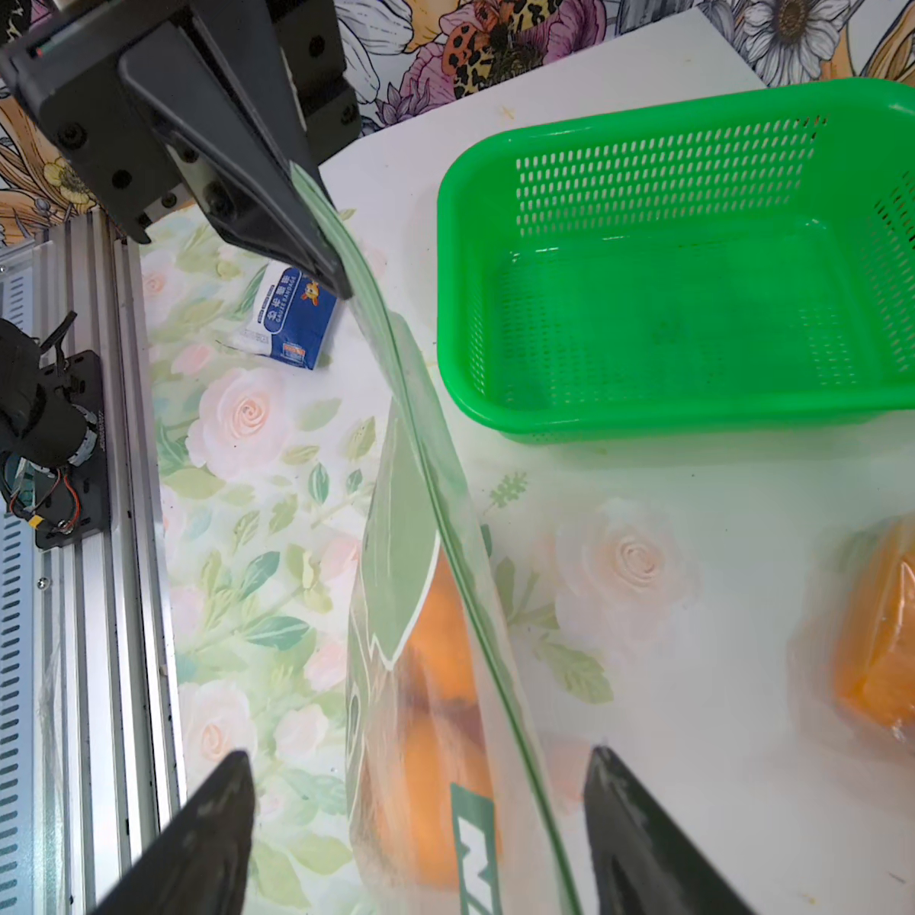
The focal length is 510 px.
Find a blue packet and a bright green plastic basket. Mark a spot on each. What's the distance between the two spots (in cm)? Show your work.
Blue packet: at (287, 325), depth ≈ 48.0 cm
Bright green plastic basket: at (754, 258), depth ≈ 45.2 cm
Gap in the image plane ≈ 42.3 cm
Depth gap = 48.0 - 45.2 = 2.8 cm
Total distance = √(gap in the image plane² + depth gap²) = √(42.3² + 2.8²) = 42.4 cm
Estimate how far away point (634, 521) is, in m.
0.398
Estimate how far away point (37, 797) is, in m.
0.402
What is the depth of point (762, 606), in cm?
36.4
